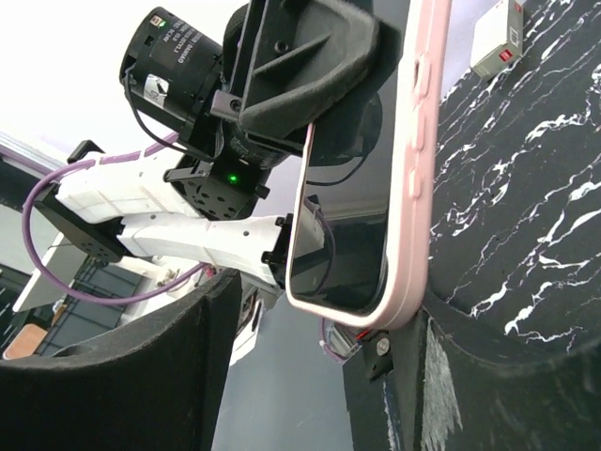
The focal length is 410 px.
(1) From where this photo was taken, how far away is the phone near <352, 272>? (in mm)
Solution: Approx. 110 mm.
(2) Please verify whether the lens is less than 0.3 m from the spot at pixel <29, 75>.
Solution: No.
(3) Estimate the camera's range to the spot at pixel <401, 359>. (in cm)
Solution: Approx. 11.4 cm.
